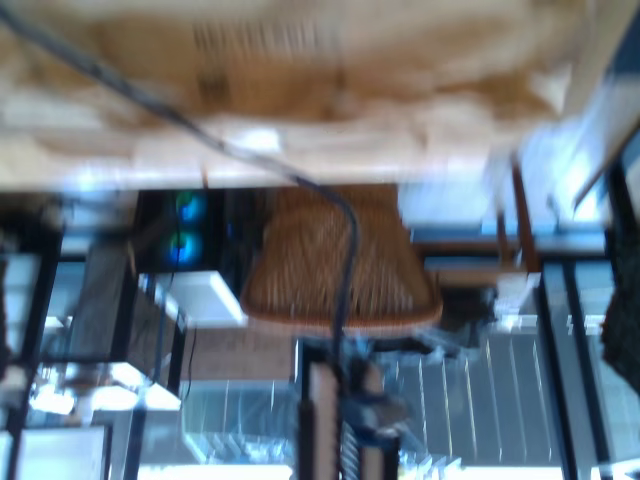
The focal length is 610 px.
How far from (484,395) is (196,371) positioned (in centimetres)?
147.2

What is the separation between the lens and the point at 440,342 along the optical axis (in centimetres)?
200.8

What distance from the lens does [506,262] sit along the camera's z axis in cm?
204.4

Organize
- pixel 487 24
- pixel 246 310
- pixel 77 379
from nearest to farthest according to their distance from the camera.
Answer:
pixel 487 24 < pixel 246 310 < pixel 77 379

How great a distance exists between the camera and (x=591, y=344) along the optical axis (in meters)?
2.543

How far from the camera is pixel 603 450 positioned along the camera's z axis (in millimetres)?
2308

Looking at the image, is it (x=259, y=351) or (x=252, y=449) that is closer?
(x=259, y=351)

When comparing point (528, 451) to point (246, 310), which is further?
point (528, 451)

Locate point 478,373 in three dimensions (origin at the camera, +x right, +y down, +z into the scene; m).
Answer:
(0.807, 0.648, 3.064)

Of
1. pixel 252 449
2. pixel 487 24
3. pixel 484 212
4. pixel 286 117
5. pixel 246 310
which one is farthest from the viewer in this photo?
pixel 252 449

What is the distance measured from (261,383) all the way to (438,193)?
3.298ft

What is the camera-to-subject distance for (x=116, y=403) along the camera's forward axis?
2065 mm

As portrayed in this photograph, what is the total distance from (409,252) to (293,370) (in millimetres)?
997

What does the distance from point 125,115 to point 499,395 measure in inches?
112.49

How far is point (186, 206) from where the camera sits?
1778 mm

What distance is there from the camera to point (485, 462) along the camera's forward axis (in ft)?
9.699

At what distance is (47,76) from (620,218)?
206.3 centimetres

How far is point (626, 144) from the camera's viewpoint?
185.6 centimetres

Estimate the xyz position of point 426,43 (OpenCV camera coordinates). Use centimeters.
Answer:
(7.8, -14.3, 43.7)

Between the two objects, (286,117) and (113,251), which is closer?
(286,117)

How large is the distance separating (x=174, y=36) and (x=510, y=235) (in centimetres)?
205.6

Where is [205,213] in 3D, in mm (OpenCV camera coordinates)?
(-325, -89, 1765)

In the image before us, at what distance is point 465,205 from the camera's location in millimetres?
2275
